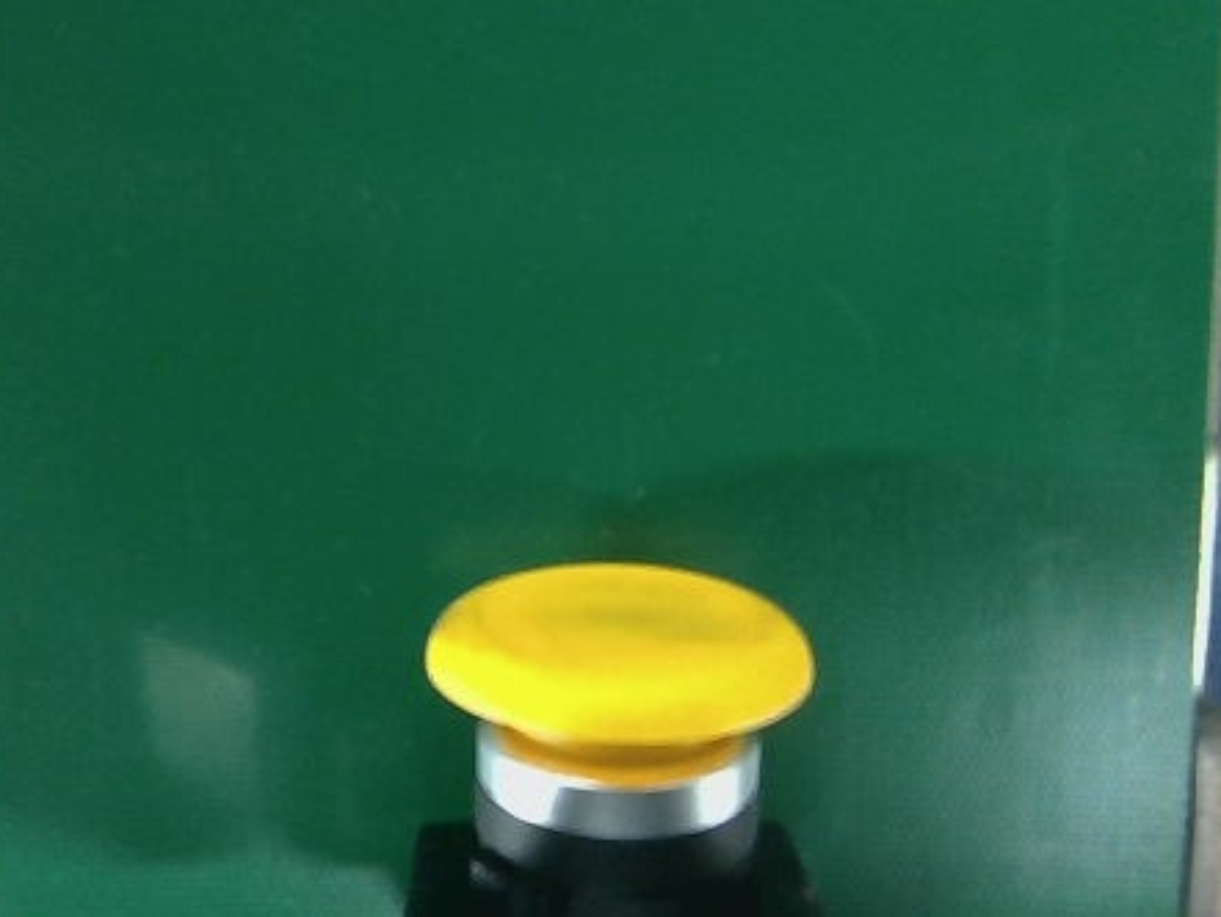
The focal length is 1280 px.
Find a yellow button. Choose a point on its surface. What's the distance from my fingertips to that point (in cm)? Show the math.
Where the fingertips would meet: at (598, 905), depth ~ 16.0 cm
Yellow button: at (611, 655), depth ~ 13.4 cm
Ahead = object depth - fingertip depth = 13.4 - 16.0 = -2.6 cm
Right of the fingertips ~ 0.0 cm
Down from the fingertips ~ -3.6 cm
Total distance = sqrt(ahead**2 + right**2 + down**2) = sqrt((-2.6)**2 + 0.0**2 + (-3.6)**2) = 4.4 cm
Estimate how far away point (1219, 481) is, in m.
0.22
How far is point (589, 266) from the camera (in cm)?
15.4
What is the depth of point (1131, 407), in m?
0.15
